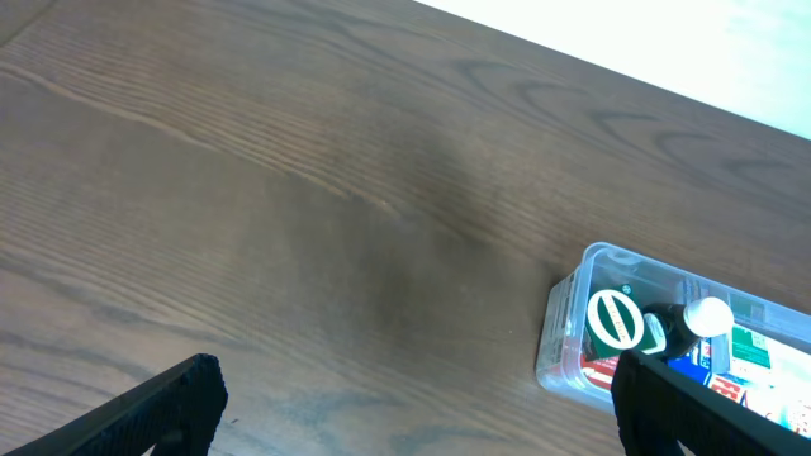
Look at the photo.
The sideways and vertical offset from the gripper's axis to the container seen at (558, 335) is 137 mm to the right and 179 mm down.
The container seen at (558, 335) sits 317 mm from the gripper's fingertips.
